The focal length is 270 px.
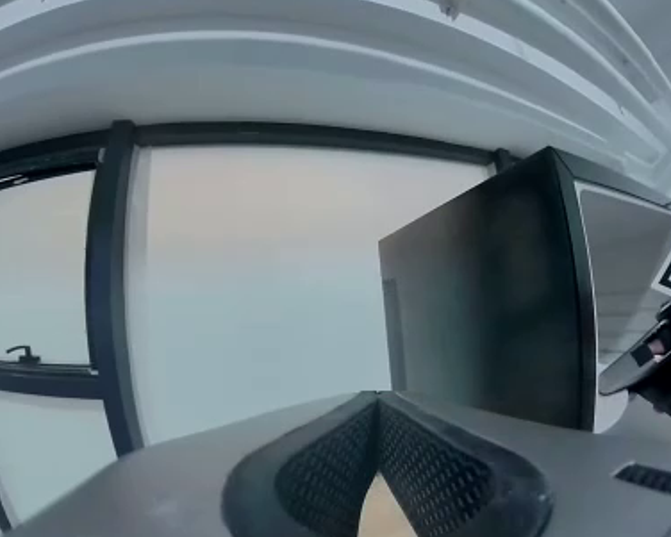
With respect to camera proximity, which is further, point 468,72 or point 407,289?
point 468,72

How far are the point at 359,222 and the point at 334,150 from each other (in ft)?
1.013

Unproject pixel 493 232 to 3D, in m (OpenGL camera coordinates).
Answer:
(0.133, 0.030, -0.204)

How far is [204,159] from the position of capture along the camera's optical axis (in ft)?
3.014

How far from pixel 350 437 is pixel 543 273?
168 mm

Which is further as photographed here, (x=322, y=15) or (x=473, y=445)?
(x=322, y=15)

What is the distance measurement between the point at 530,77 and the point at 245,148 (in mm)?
1259

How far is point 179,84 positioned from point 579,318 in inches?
41.51

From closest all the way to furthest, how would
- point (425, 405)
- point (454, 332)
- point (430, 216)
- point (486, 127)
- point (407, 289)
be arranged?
1. point (425, 405)
2. point (454, 332)
3. point (430, 216)
4. point (407, 289)
5. point (486, 127)

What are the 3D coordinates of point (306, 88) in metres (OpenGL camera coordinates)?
(-0.107, 0.579, -0.776)

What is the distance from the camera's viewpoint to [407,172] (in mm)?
1066

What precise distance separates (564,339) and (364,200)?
0.924m

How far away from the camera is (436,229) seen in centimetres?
29.1

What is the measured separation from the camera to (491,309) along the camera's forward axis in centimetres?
21.2

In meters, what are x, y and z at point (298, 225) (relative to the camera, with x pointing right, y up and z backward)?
(-0.131, 0.151, -0.950)

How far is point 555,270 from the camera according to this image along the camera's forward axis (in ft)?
0.486

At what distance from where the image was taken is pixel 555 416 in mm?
144

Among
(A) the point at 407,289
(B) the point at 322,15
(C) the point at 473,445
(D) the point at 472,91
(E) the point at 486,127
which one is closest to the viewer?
(C) the point at 473,445

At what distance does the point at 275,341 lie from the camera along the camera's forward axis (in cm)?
88.3

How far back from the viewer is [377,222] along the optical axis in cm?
100.8

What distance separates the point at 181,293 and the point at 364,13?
3.587 feet

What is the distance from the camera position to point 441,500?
0.218 feet

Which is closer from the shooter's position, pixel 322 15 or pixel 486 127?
pixel 322 15
